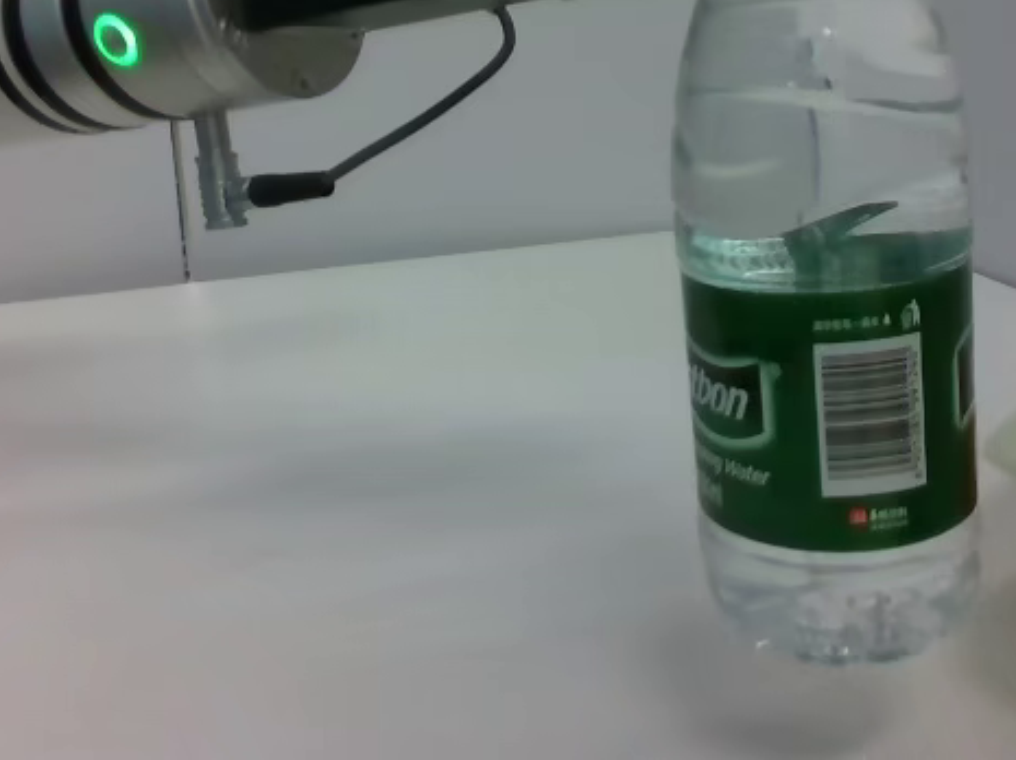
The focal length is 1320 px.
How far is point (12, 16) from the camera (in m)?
0.319
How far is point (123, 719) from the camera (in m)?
0.337
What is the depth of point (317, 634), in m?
0.375
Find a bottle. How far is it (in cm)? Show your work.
Position in the image: (824, 223)
Edge pixels: (678, 218), (965, 200)
Apparent size = sqrt((965 - 678)^2 + (218 - 200)^2) = 288 px
Actual size: about 5.4 cm
Distance = focal length * actual size / apparent size = 1320 * 5.4 / 288 = 24.8 cm
